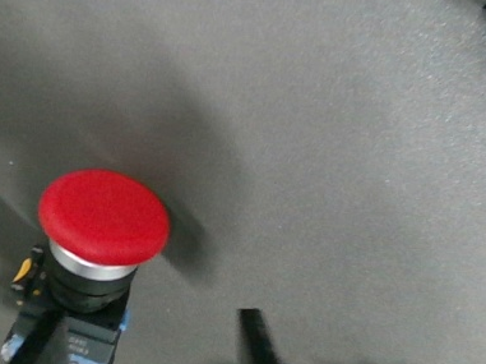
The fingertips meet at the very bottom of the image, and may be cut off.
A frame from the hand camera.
(1) Before grasping the red-capped button located at (92, 259), what lateral and vertical alignment move is needed? Reply in plain English.
Solution: Jog 1.5 cm to the left and 4.0 cm up.
